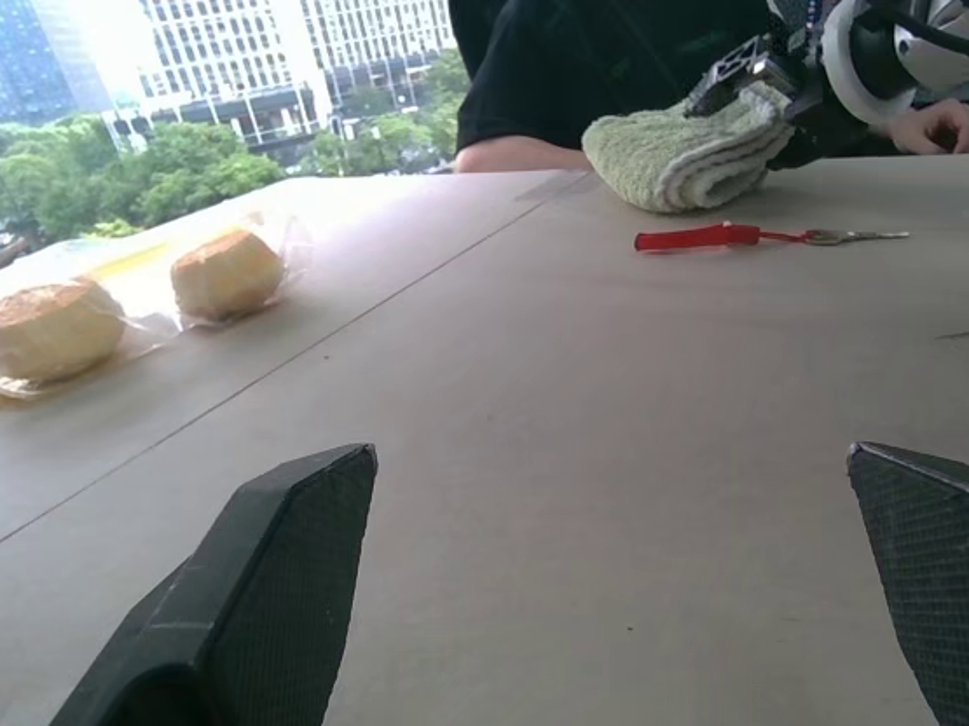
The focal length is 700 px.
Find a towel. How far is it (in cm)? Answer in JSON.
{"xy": [669, 161], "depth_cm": 41.9}
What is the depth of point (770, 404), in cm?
23.4
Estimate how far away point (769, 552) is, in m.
0.17
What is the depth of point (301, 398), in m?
0.29
